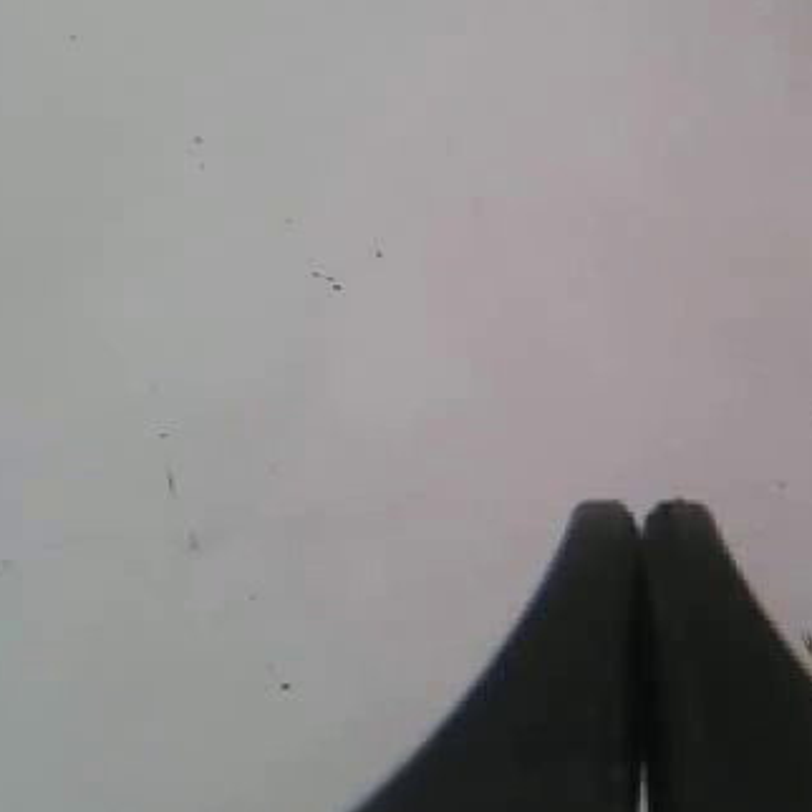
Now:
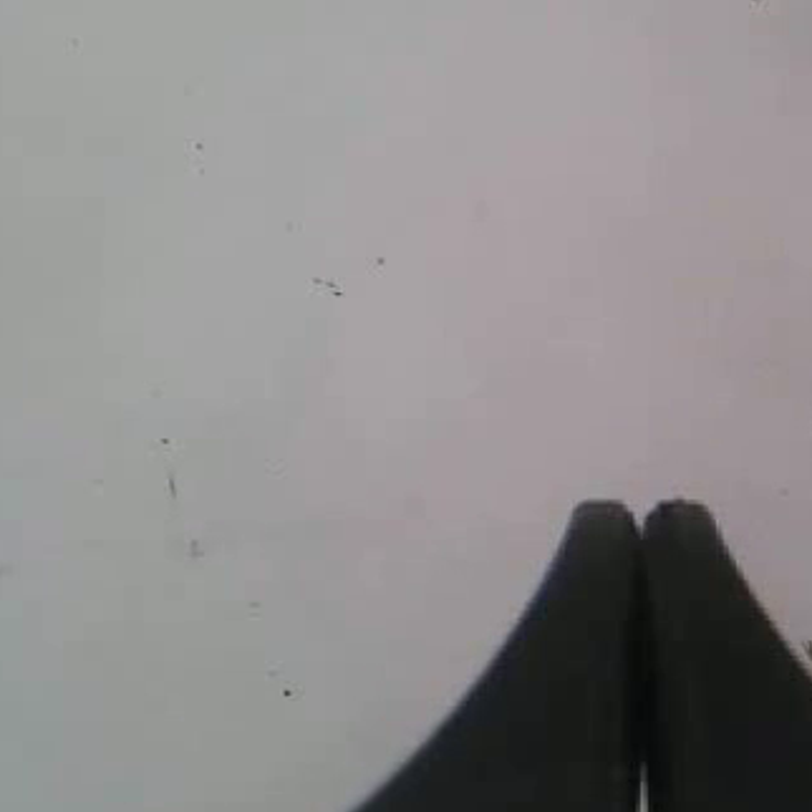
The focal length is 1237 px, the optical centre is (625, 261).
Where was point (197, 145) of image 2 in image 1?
[195, 141]
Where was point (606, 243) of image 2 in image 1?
[604, 239]
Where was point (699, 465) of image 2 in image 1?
[699, 463]
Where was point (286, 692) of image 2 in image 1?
[283, 685]
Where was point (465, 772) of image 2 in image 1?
on the gripper
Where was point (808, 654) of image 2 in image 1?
[807, 651]
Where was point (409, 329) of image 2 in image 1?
[407, 325]
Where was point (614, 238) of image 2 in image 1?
[612, 234]
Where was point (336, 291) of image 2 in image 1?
[334, 287]
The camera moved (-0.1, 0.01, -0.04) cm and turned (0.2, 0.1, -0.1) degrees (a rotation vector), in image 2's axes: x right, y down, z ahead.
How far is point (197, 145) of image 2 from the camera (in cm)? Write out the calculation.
Match in image 1: (195, 141)
Lens distortion: small
Corrected for the turn = (195, 141) rotated by (-0.2, -0.1, 0.1) degrees = (193, 145)
Parallax in x = 193 - 197 = -4 px, too small to triangulate
Estimated depth ≈ 35.2 cm
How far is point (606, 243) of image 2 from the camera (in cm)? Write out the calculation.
Match in image 1: (604, 239)
Lens distortion: small
Corrected for the turn = (604, 239) rotated by (-0.2, -0.1, 0.1) degrees = (602, 243)
Parallax in x = 602 - 606 = -4 px, too small to triangulate
Estimated depth ≈ 35.1 cm
